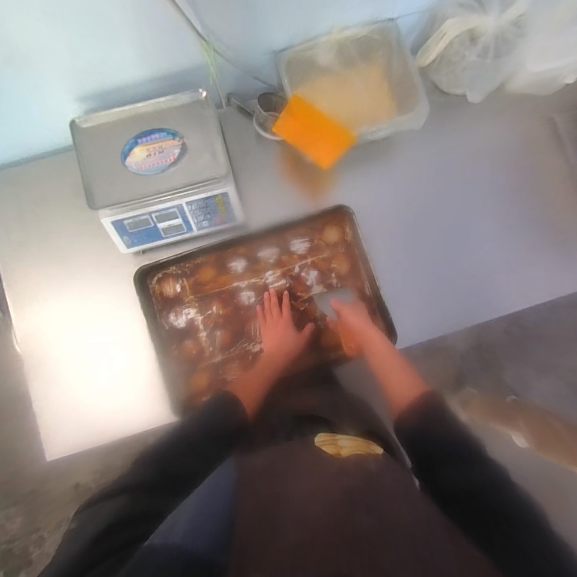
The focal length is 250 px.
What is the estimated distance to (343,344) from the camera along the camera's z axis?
0.564 meters

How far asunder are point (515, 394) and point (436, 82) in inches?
64.12

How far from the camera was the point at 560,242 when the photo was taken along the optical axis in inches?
36.69

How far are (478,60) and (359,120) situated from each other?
1.114 feet

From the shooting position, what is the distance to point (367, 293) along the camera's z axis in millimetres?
692

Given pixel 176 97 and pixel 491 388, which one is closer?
pixel 176 97

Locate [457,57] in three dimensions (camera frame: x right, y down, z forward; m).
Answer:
(0.442, -0.602, 0.655)

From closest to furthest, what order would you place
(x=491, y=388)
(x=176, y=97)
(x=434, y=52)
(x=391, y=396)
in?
(x=391, y=396), (x=176, y=97), (x=434, y=52), (x=491, y=388)

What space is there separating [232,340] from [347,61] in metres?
0.771

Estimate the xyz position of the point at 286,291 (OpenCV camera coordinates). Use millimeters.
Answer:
(-7, 9, 675)

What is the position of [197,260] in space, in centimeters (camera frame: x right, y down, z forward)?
(-25.6, -7.9, 70.2)

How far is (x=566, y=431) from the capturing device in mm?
1021

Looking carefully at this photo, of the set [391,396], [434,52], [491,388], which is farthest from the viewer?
[491,388]

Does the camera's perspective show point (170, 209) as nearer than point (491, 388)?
Yes

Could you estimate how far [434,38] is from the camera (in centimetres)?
66.3

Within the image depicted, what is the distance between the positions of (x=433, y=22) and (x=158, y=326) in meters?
1.119

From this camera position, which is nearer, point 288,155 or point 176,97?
point 176,97

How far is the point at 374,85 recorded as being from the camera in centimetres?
64.9

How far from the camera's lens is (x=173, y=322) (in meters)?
0.677

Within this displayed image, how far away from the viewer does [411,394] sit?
0.453m

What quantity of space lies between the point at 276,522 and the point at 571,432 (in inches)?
57.40

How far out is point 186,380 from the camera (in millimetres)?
674

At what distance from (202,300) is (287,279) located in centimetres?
24.2
